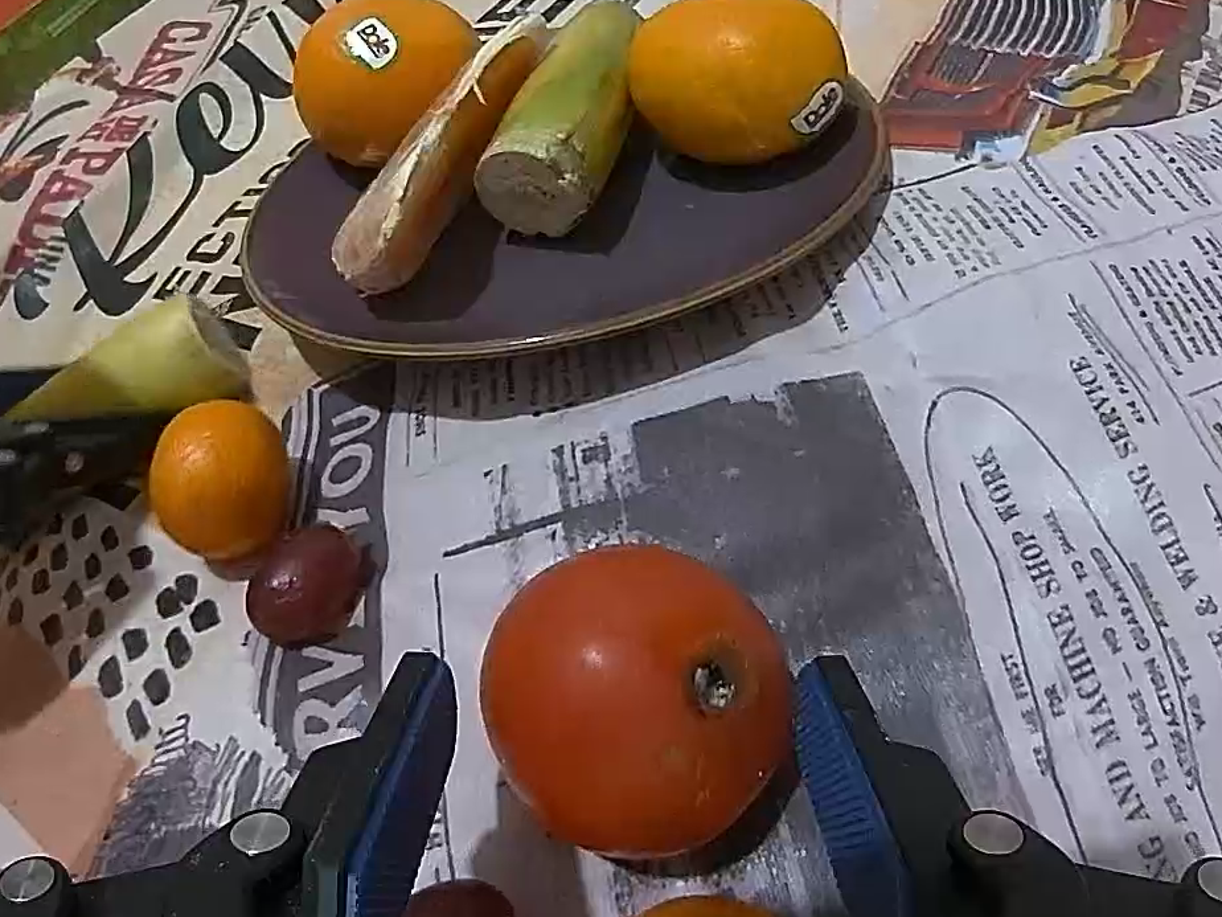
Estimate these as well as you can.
Operator: In a mirrored copy of this image, which would be further left, the dark red fruit near x=304, y=581 or the red tomato near x=634, y=700?
Robot: the red tomato
Operator: Seen from the camera, in which direction would pushing the red tomato near x=634, y=700 sideways never bring it nearer to the pomelo segment: right or left?
Robot: right
Operator: Which of the dark red fruit near x=304, y=581 or the pomelo segment would a wiper moving downward from the image's top border reach sooner?
Robot: the pomelo segment
